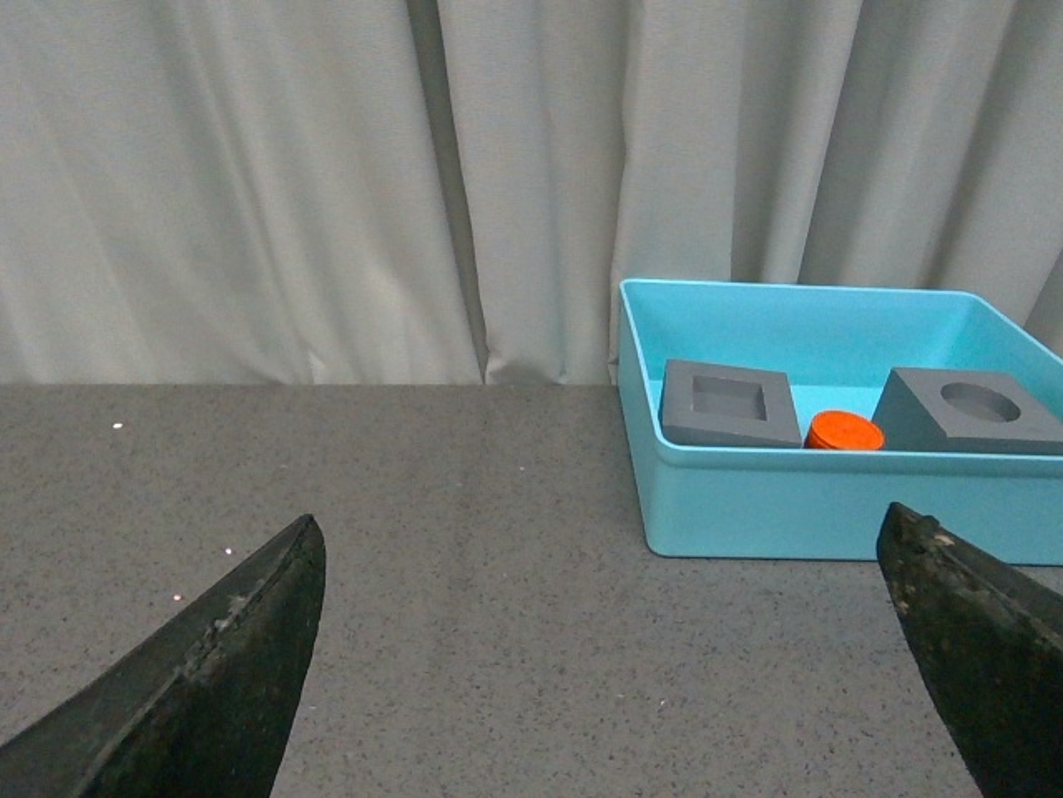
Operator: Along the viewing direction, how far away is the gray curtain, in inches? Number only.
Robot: 20.5
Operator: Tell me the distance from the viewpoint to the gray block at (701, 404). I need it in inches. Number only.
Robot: 18.5
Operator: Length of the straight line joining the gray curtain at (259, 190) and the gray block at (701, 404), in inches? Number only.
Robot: 14.9
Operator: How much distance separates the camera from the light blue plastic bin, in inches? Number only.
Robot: 16.0
